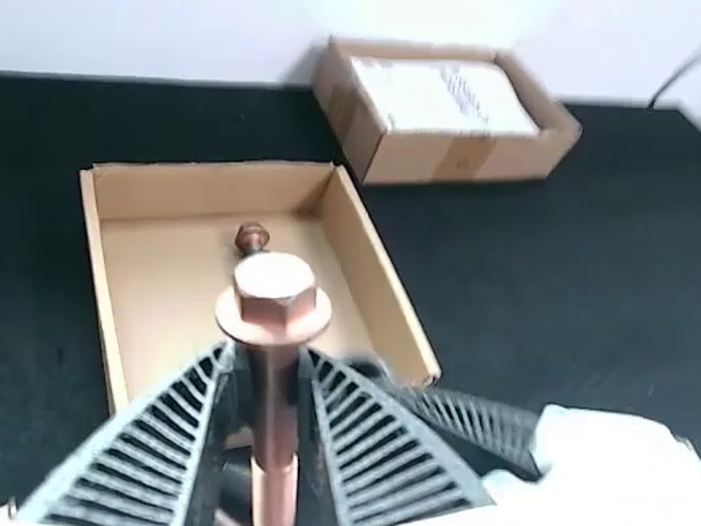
(1) Please tell me the depth of the copper bolt seen at (x=274, y=302) as seen from the camera. Give it in cm. Answer in a sentence.
Solution: The distance between the camera and the copper bolt seen at (x=274, y=302) comes out to 10.6 cm.
(2) Quick one: depth of pixel (x=132, y=142) (cm)? Answer in a sentence.
Solution: From the viewpoint of this photo, pixel (x=132, y=142) is 39.4 cm away.
(3) how far away is pixel (x=65, y=120) from the camera in this shot
Give it in cm. Answer in a sentence.
Solution: Pixel (x=65, y=120) appears at a camera distance of 38.7 cm.
(4) Please report the distance between the lens and pixel (x=287, y=329). Give it in cm. Answer in a sentence.
Solution: Pixel (x=287, y=329) lies at roughly 10.8 cm from the camera.
(5) Nearer to camera: pixel (x=498, y=223), or pixel (x=330, y=381)? Answer in a sentence.
Solution: Looking at pixel (x=498, y=223) and pixel (x=330, y=381), the camera sits closer to pixel (x=330, y=381).
(6) Distance of the copper bolt seen at (x=274, y=302) relative to pixel (x=132, y=142) (cm)? Answer in a sentence.
Solution: The Euclidean distance from pixel (x=132, y=142) to the copper bolt seen at (x=274, y=302) measures 32.7 cm.
(7) Report the point-to-point distance between pixel (x=65, y=120) and pixel (x=330, y=381). Give it in cm. Answer in a sentence.
Solution: The segment joining pixel (x=65, y=120) and pixel (x=330, y=381) has a length of 35.0 cm.
